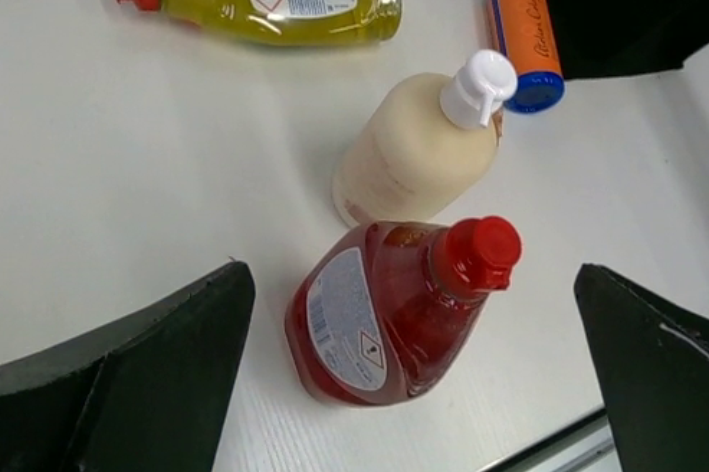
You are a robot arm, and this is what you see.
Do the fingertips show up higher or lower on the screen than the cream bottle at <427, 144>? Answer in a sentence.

In the shot, the fingertips appear lower than the cream bottle at <427, 144>.

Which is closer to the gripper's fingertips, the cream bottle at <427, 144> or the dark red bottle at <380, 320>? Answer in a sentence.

Between the cream bottle at <427, 144> and the dark red bottle at <380, 320>, the closer to the fingers is the dark red bottle.

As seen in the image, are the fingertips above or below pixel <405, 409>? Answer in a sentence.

In the image, the fingertips are above pixel <405, 409>.

